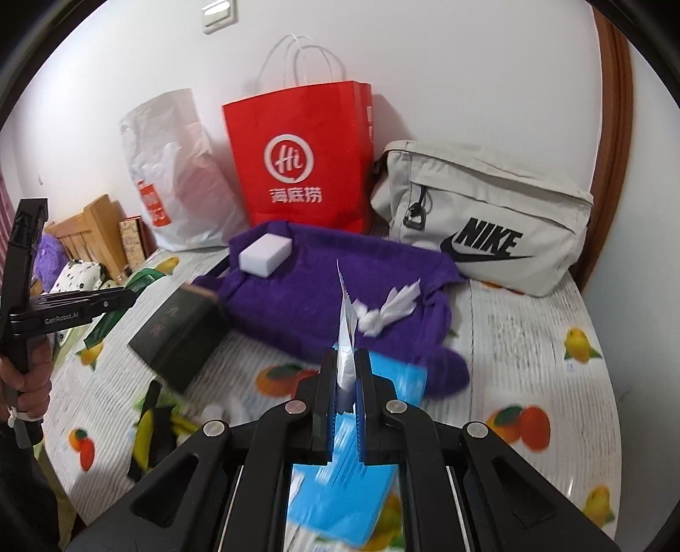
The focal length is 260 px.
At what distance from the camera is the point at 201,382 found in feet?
0.860

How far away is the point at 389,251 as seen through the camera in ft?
1.274

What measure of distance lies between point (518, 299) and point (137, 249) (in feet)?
3.556

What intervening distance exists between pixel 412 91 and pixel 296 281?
0.385m

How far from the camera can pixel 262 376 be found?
0.884 feet

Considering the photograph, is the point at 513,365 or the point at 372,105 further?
the point at 372,105

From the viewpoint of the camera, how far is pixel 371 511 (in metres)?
0.123

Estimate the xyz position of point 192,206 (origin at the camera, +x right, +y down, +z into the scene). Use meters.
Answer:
(-0.275, -0.148, 0.395)

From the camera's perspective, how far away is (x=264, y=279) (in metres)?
0.384

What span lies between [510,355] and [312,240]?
34.7 centimetres

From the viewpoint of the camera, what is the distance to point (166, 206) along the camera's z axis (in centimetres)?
37.6

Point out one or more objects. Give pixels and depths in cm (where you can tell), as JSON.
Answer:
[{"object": "thin white sachet", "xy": [347, 331]}, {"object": "dark box", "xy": [179, 331], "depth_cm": 24.3}, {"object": "fruit-print tablecloth", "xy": [531, 348], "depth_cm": 26.4}, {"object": "blue tissue pack", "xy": [353, 463]}, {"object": "yellow-and-black clutter", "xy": [149, 429], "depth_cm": 16.9}, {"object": "grey Nike bag", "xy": [485, 212], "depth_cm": 30.3}]

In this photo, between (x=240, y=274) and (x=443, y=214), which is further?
(x=240, y=274)

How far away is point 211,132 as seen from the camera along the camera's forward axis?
46.2 cm

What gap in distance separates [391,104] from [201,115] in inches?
16.74

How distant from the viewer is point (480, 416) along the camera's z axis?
0.213m

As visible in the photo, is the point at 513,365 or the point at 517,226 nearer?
the point at 513,365

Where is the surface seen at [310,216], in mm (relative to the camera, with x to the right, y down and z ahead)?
(-61, -124, 437)
